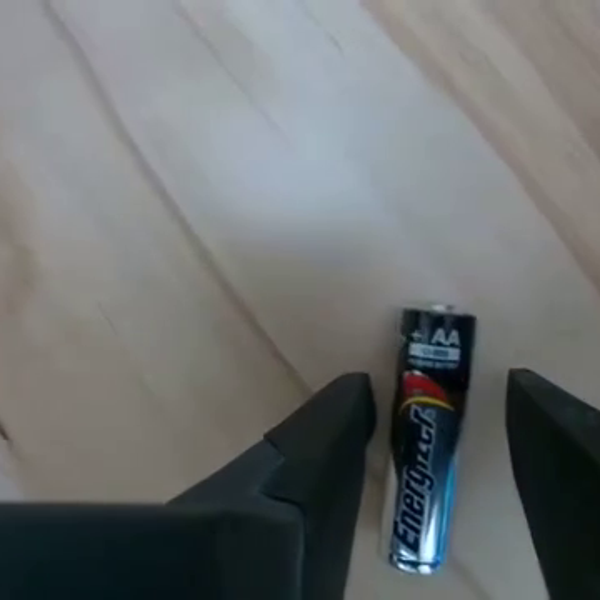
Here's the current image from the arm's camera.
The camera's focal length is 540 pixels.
Query: Sideways move to line up with the AA battery @ (424, 437), please. [mm] No need to be exact. Tell me briefly.
Result: Something like 3 millimetres left.
Query: Let me know the depth of the AA battery @ (424, 437). [mm] No need to be exact. Tell me briefly.
Result: Roughly 91 millimetres from the viewpoint.
